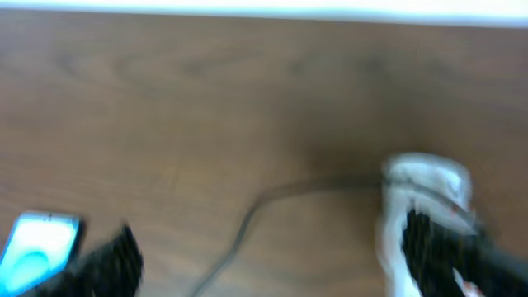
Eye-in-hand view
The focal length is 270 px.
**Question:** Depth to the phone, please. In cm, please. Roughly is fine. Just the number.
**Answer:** 27

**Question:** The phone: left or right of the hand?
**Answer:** left

